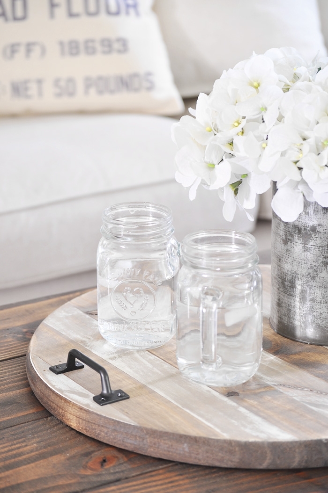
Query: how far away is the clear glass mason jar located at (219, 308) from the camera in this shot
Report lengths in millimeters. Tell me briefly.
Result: Approximately 794 mm.
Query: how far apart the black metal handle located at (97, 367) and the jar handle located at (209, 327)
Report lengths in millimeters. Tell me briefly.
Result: Straight line: 106 mm.
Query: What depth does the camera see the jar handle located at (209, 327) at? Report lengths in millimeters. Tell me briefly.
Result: Roughly 783 mm from the viewpoint.
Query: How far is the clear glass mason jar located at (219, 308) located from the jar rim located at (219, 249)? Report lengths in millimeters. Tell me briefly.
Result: It's about 71 mm.
